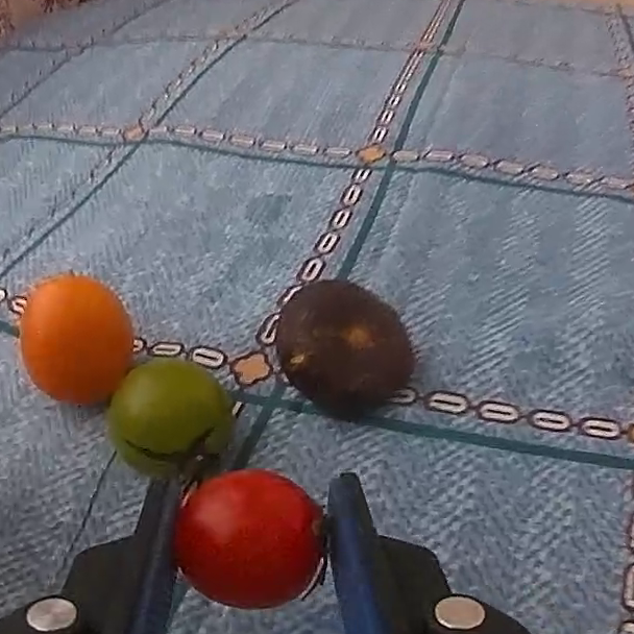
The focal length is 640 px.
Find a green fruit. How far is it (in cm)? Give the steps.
Location: (171, 418)
Opposite edges: (118, 385), (221, 453)
Size in the image = √((221 - 118)² + (453 - 385)²) = 123 px
True size ≈ 3.4 cm
Depth = focal length · true size / size in the image = 640 · 3.4 / 123 = 17.7 cm
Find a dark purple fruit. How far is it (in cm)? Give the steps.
Location: (346, 350)
Opposite edges: (291, 295), (393, 398)
Size in the image = √((393 - 291)² + (398 - 295)²) = 145 px
True size ≈ 4.2 cm
Depth = focal length · true size / size in the image = 640 · 4.2 / 145 = 18.5 cm
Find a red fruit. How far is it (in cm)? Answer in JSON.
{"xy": [249, 549], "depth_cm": 10.6}
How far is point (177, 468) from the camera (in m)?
0.17
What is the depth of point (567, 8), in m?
0.39
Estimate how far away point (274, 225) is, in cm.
25.7
